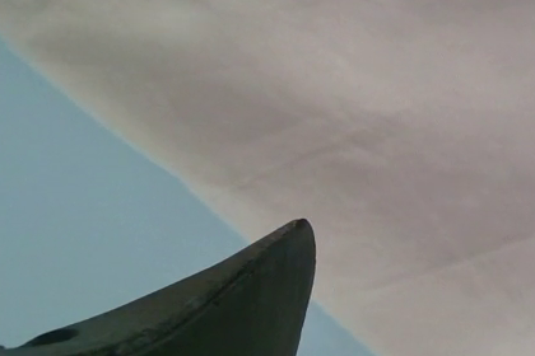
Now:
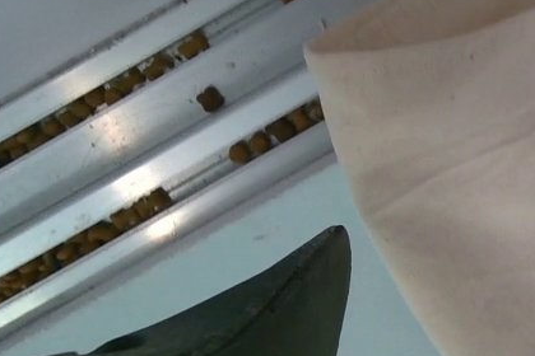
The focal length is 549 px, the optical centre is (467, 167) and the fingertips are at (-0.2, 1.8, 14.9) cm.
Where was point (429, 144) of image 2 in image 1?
out of view
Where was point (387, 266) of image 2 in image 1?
[52, 82]
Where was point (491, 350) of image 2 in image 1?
[190, 142]
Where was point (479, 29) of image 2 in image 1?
out of view
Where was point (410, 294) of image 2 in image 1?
[87, 105]
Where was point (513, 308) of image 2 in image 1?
[205, 103]
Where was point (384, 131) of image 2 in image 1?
out of view
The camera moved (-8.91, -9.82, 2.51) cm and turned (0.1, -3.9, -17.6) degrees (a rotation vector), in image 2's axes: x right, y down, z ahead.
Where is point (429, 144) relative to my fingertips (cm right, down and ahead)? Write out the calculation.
In image 1: out of view, so can't triangulate
Estimated depth ≈ 16.7 cm
Right of the camera = (x - centre x) * depth / focal length = (429 - 467) * 16.7 / 549 = -1.2 cm
Down from the camera = (y - centre y) * depth / focal length = (144 - 167) * 16.7 / 549 = -0.7 cm
From the fingertips = (right, down, depth) - fingertips = (-1.2, -0.7, 16.7) - (-0.2, 1.8, 14.9) = (-1.0, -2.5, 1.8) cm
If I closed now, would that point be between the fingertips? no
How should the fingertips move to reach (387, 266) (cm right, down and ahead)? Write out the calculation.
In image 1: (52, 82)
Lens distortion: small
With the camera's turn undone = (52, 82) rotated by (-0.1, 3.9, 17.6) degrees = (150, -24)
Parallax in y = -24 - 266 = -290 px
Pixels from centre = -24 - 167 = -191 px
Depth = (focal length * move down - pixels from centre * move ahead) / parallax = (549 * (-9.82) - (-191) * 2.51) / (-290) = (-5391.18 - (-479.41)) / (-290) = -4911.77 / (-290) = 16.9 cm
Right of the camera = (x - centre x) * depth / focal length = (387 - 467) * 16.9 / 549 = -2.5 cm
Down from the camera = (y - centre y) * depth / focal length = (266 - 167) * 16.9 / 549 = 3.0 cm
From the fingertips = (right, down, depth) - fingertips = (-2.5, 3.0, 16.9) - (-0.2, 1.8, 14.9) = (-2.3, 1.2, 2.0) cm
If I closed now, would that point be between the fingertips? no
